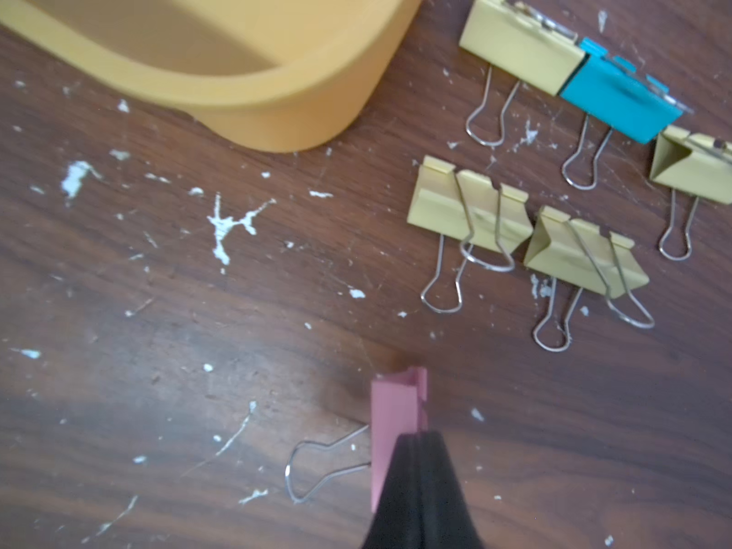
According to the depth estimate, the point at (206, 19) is 140 mm from the camera.
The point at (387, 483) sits 70 mm from the camera.
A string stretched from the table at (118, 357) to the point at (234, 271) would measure 57 mm.
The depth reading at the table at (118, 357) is 141 mm.
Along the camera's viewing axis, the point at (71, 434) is 141 mm out.
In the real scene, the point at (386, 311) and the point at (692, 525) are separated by 204 mm, point to point.
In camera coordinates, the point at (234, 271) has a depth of 142 mm.
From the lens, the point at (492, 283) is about 146 mm away.
